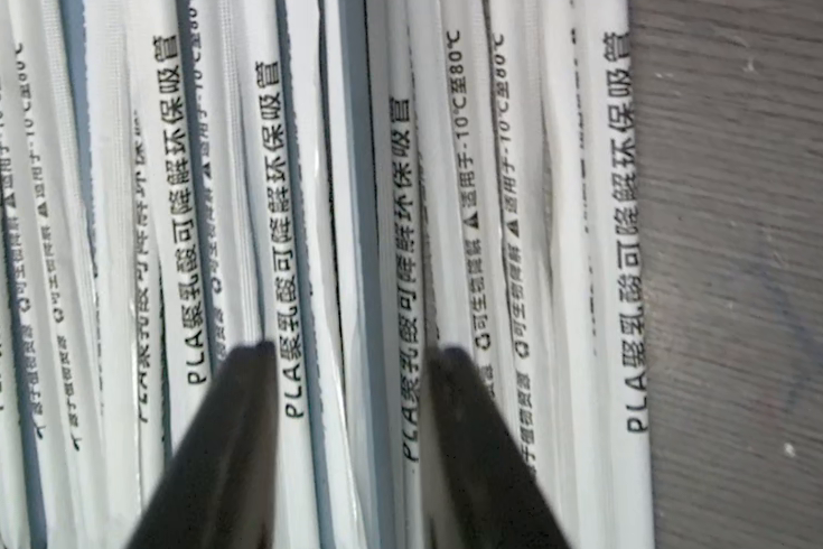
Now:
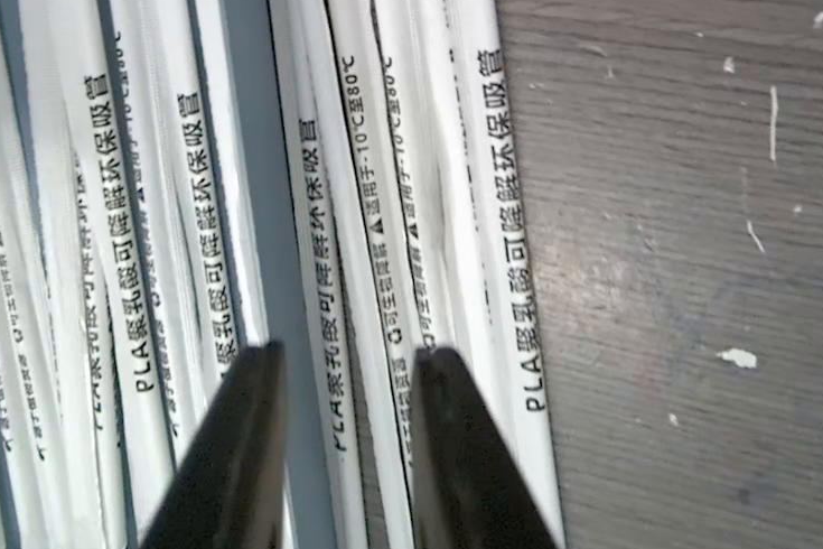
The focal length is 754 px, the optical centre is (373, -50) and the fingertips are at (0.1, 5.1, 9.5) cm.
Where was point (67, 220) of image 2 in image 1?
[122, 193]
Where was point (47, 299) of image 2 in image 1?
[93, 278]
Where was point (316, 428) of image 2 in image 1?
[386, 435]
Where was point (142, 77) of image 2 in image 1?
[217, 42]
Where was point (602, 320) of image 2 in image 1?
[717, 337]
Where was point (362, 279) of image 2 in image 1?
[452, 276]
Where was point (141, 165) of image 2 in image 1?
[209, 137]
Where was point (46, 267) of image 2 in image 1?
[94, 243]
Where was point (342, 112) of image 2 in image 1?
[444, 91]
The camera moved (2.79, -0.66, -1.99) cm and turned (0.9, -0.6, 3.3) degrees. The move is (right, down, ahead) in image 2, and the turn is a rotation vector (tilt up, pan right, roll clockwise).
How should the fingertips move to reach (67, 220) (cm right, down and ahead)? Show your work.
In image 1: (122, 193)
Lens distortion: small
Without the rotation = (122, 193) rotated by (-0.9, 0.6, -3.3) degrees = (144, 219)
Disparity in x = 144 − 67 = 77 px
Pixels from centre = 144 − 373 = -229 px
Depth = (focal length × move right − pixels from centre × move ahead) ÷ disparity = (754 × 2.79 − (-229) × (-1.99)) ÷ 77 = (2103.66 − 455.71) ÷ 77 = 1647.95 ÷ 77 = 21.4 cm
Right of the camera ≈ -8.6 cm
Down from the camera ≈ 7.1 cm
Offset = (right, down, depth) − fingertips = (-8.6, 7.1, 21.4) − (0.1, 5.1, 9.5) = (-8.7, 2.0, 11.9) cm
Would the fingertips close on that exact spot? no
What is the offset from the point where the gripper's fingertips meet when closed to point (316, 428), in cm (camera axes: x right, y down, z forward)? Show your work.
In image 1: (386, 435)
Lens distortion: small
Without the rotation = (386, 435) rotated by (-0.9, 0.6, -3.3) degrees = (423, 450)
Disparity in x = 423 − 316 = 107 px
Pixels from centre = 423 − 373 = 50 px
Depth = (focal length × move right − pixels from centre × move ahead) ÷ disparity = (754 × 2.79 − 50 × (-1.99)) ÷ 107 = (2103.66 − (-99.5)) ÷ 107 = 2203.16 ÷ 107 = 20.6 cm
Right of the camera ≈ -1.6 cm
Down from the camera ≈ 12.2 cm
Offset = (right, down, depth) − fingertips = (-1.6, 12.2, 20.6) − (0.1, 5.1, 9.5) = (-1.7, 7.1, 11.1) cm
Would the fingertips close on that exact spot? no
